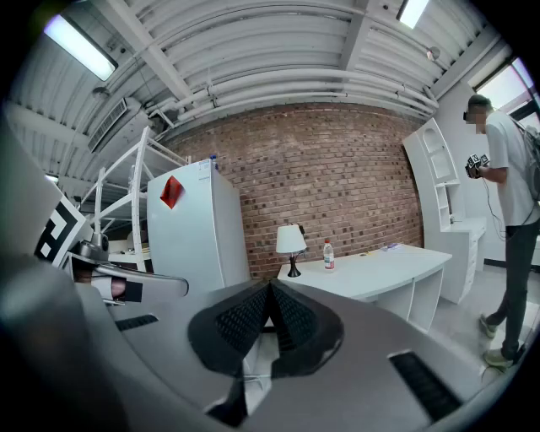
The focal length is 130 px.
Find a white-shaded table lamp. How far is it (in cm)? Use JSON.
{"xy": [291, 242], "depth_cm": 79.0}
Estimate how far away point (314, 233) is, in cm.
113.9
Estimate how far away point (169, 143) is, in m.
1.42
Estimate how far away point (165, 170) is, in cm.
102.1
